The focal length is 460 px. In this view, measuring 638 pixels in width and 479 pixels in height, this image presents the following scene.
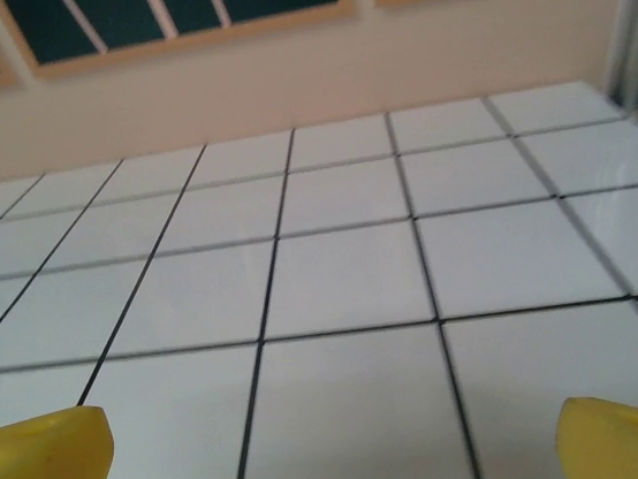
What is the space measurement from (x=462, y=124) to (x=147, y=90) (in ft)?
1.048

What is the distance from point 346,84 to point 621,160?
0.258 m

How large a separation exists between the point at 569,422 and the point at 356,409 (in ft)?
0.449

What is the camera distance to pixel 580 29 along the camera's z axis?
43.7cm

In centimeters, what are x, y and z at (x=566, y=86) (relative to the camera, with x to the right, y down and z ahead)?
(24.5, -15.1, 45.4)

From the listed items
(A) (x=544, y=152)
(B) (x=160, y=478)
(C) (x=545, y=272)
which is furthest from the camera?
(A) (x=544, y=152)

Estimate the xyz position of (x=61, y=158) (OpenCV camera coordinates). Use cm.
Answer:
(-29.6, -9.3, 52.4)

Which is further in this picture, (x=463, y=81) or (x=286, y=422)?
(x=463, y=81)

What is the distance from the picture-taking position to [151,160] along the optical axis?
1.652ft

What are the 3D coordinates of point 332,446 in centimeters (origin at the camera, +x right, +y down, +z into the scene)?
(0.6, 9.2, 19.9)

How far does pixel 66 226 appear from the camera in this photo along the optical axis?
0.419 metres

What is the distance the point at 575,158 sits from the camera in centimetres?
34.9

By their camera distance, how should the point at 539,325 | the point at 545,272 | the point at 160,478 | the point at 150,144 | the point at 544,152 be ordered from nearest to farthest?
the point at 160,478 → the point at 539,325 → the point at 545,272 → the point at 544,152 → the point at 150,144

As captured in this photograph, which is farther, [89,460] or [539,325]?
[539,325]

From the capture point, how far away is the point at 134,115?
1.618ft

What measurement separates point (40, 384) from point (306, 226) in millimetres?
199

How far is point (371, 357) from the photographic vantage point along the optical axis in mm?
235

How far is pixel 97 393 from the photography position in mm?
249

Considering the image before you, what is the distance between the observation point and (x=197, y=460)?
0.206 metres

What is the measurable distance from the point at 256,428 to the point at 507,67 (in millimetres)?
419

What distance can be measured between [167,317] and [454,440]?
188 millimetres

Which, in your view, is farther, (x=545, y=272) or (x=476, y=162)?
(x=476, y=162)

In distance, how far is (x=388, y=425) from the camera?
202 millimetres
